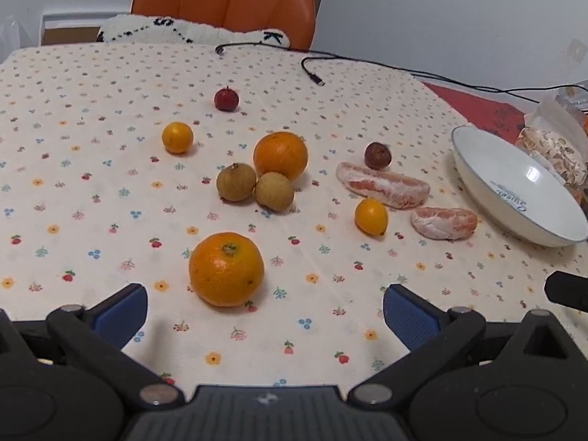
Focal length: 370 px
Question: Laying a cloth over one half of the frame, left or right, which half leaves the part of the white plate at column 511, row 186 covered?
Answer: right

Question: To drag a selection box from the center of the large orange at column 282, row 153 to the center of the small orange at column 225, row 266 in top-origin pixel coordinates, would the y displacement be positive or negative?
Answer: positive

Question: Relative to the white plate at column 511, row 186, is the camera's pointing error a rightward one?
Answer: no

